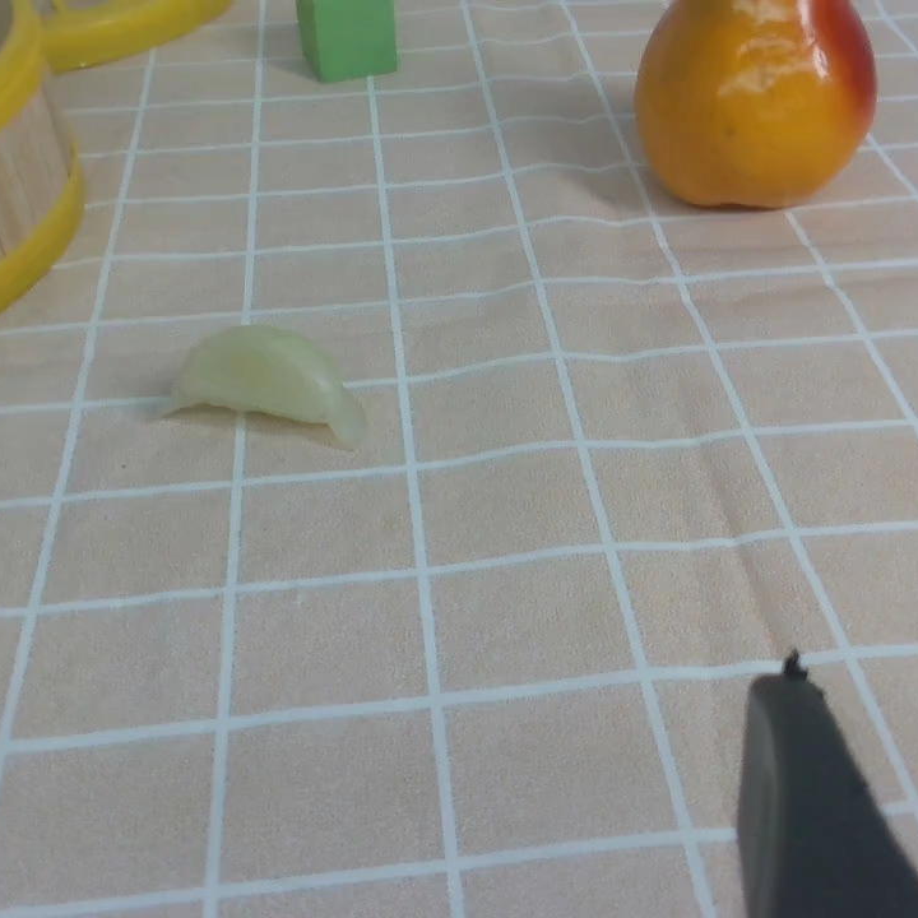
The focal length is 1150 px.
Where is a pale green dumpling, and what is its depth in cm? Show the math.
Position in the image: (256, 367)
Edges: (184, 364), (350, 394)
Size in the image = √((350 − 184)² + (394 − 364)²) = 169 px
Real size ≈ 4.8 cm
Distance from the camera = focal length × real size / size in the image = 1150 × 4.8 / 169 = 32.7 cm
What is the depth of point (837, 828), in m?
0.085
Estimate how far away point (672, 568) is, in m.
0.290
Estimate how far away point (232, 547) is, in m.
0.302
